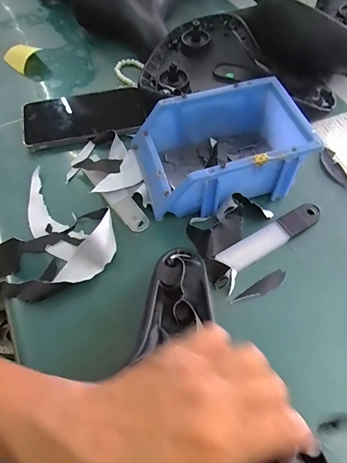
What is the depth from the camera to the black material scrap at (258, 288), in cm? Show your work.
Edges: (230, 303), (285, 271)
Actual size across the view ≈ 6.3 cm
Apparent size = √((285 - 230)² + (303 - 271)²) = 64 px
Focal length ≈ 330 px
Depth = focal length × actual size / apparent size = 330 × 6.3 / 64 = 32.5 cm
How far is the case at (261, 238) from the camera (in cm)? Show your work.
Edges: (224, 264), (319, 209)
Actual size across the view ≈ 11.7 cm
Apparent size = √((319 - 224)² + (264 - 209)²) = 110 px
Depth = focal length × actual size / apparent size = 330 × 11.7 / 110 = 35.1 cm
